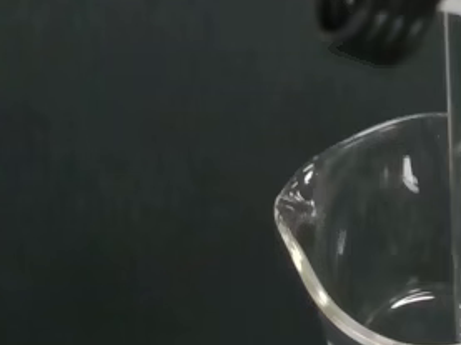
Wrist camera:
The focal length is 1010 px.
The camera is 31.5cm above the table.
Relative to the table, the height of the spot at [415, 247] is 3.7cm.
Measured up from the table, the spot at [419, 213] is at 5.7cm.
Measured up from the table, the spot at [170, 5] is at 0.0cm.
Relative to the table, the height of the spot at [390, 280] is 2.2cm.
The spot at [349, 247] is 5.9cm above the table.
